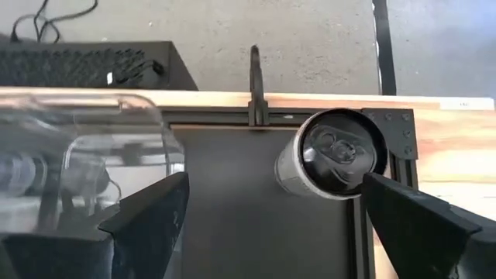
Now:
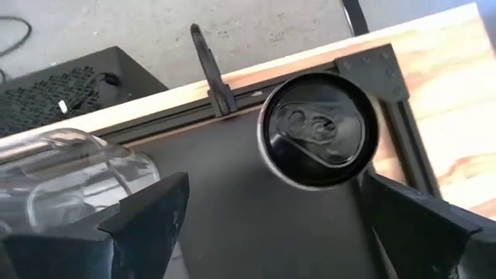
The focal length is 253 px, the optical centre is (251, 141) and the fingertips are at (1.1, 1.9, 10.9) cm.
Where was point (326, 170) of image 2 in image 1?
[339, 184]
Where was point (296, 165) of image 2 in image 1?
[318, 174]
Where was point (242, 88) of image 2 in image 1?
[278, 109]
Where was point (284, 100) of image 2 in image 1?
[321, 123]
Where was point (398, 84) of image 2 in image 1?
[410, 145]
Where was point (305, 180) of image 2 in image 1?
[323, 187]
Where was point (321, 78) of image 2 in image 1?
[352, 116]
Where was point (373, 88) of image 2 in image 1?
[388, 142]
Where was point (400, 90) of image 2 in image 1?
[411, 150]
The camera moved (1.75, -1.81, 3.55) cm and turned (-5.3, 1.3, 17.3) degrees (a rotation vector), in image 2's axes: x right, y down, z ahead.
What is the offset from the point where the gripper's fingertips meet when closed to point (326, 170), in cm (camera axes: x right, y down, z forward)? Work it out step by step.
Same point in image 1: (339, 184)
Lens distortion: small
With the camera's turn undone = (339, 184) rotated by (5.3, -1.3, -17.3) degrees = (337, 134)
Parallax in y = 134 - 170 = -36 px
Pixels from centre = 134 - 141 = -7 px
Depth = (focal length × move down - pixels from centre × move ahead) / parallax = (253 × (-1.81) - (-7) × 3.55) / (-36) = (-457.93 - (-24.85)) / (-36) = -433.08 / (-36) = 12.0 cm
Right of the camera = (x - centre x) × depth / focal length = (326 - 251) × 12.0 / 253 = 3.6 cm
Down from the camera = (y - centre y) × depth / focal length = (170 - 141) × 12.0 / 253 = 1.4 cm
Offset = (right, down, depth) - fingertips = (3.6, 1.4, 12.0) - (1.1, 1.9, 10.9) = (2.5, -0.5, 1.1) cm
Between the fingers? maybe
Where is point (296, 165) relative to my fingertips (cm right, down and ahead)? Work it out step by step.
Same point in image 1: (318, 174)
Lens distortion: small
With the camera's turn undone = (318, 174) rotated by (5.3, -1.3, -17.3) degrees = (315, 130)
Parallax in y = 130 - 165 = -35 px
Pixels from centre = 130 - 141 = -11 px
Depth = (focal length × move down - pixels from centre × move ahead) / parallax = (253 × (-1.81) - (-11) × 3.55) / (-35) = (-457.93 - (-39.05)) / (-35) = -418.88 / (-35) = 12.0 cm
Right of the camera = (x - centre x) × depth / focal length = (296 - 251) × 12.0 / 253 = 2.1 cm
Down from the camera = (y - centre y) × depth / focal length = (165 - 141) × 12.0 / 253 = 1.1 cm
Offset = (right, down, depth) - fingertips = (2.1, 1.1, 12.0) - (1.1, 1.9, 10.9) = (1.0, -0.8, 1.1) cm
Between the fingers? maybe
